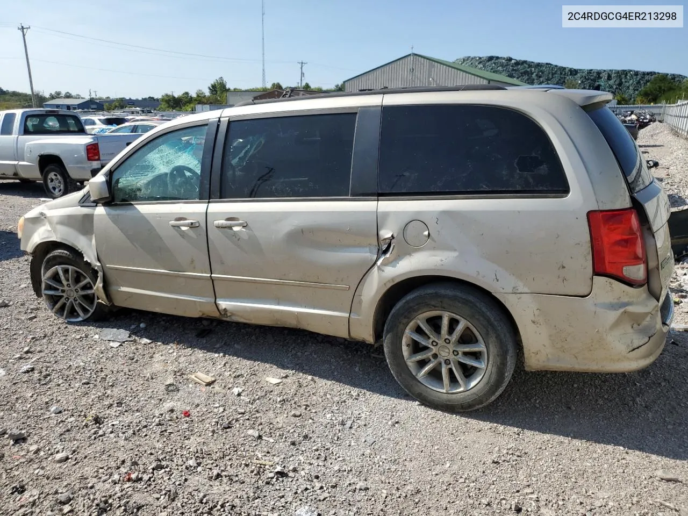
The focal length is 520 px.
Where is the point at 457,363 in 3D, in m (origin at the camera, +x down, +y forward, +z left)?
(0.65, 3.24, -0.70)

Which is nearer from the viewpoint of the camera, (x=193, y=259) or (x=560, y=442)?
(x=560, y=442)

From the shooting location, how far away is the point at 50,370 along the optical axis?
13.0 feet

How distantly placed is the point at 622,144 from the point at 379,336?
1933 mm

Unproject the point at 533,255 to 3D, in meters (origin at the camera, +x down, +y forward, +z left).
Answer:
(-0.02, 2.89, -1.05)

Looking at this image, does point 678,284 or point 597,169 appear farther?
point 678,284

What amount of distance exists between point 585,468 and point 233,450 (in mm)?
1932

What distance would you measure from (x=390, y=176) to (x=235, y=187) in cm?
122

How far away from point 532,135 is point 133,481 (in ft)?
9.43

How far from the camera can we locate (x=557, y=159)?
2885 mm

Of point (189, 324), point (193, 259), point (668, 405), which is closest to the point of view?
point (668, 405)

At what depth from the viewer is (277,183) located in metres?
3.67

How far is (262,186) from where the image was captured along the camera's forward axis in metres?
3.73

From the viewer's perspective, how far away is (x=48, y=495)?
8.72 feet

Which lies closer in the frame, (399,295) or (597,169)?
(597,169)

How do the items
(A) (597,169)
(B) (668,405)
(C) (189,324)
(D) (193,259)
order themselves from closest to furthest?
1. (A) (597,169)
2. (B) (668,405)
3. (D) (193,259)
4. (C) (189,324)

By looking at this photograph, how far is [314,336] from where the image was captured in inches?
175

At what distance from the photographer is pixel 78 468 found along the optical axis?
2.86m

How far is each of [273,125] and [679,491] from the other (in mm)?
3246

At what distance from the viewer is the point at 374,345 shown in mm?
4055

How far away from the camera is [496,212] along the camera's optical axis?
2955 mm

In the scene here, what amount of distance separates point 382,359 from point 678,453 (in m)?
1.97

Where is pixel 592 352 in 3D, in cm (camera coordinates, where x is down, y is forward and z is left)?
(53, 294, -139)
